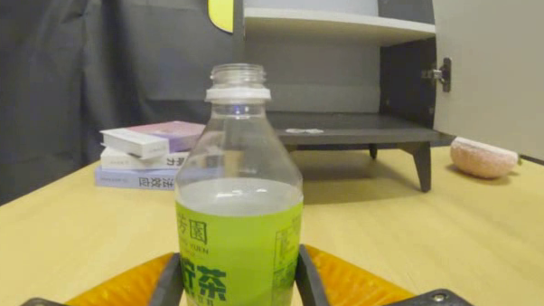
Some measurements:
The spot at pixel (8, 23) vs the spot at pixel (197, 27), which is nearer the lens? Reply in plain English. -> The spot at pixel (8, 23) sits closer.
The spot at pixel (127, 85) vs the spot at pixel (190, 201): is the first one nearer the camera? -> no
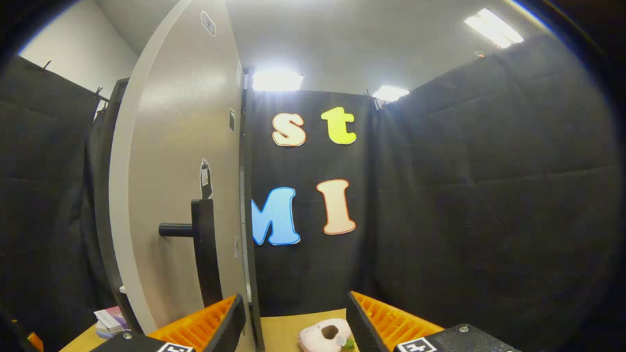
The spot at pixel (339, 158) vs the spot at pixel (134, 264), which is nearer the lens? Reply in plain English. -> The spot at pixel (134, 264) sits closer.
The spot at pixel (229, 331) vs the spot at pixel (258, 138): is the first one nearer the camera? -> yes
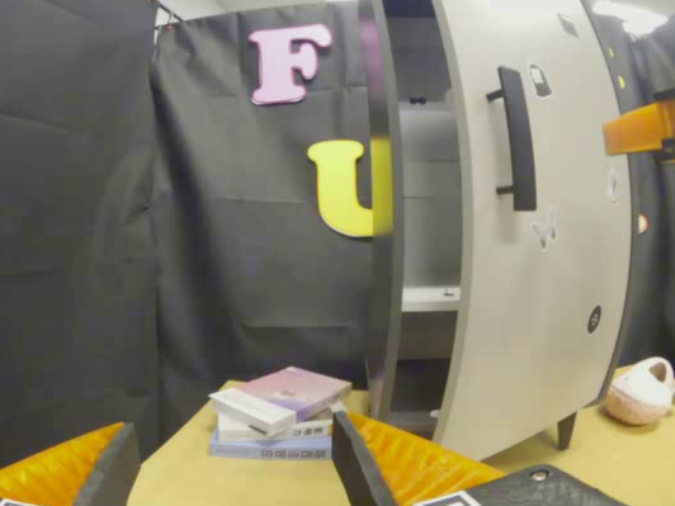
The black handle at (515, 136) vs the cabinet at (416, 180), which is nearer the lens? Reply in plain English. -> The black handle sits closer.
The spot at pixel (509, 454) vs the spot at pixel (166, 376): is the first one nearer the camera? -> yes
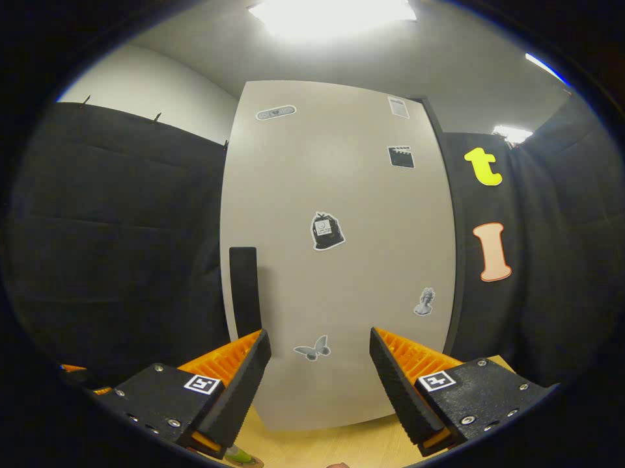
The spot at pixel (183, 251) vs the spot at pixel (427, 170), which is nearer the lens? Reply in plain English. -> The spot at pixel (427, 170) sits closer.
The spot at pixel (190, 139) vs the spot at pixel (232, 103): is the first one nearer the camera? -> yes
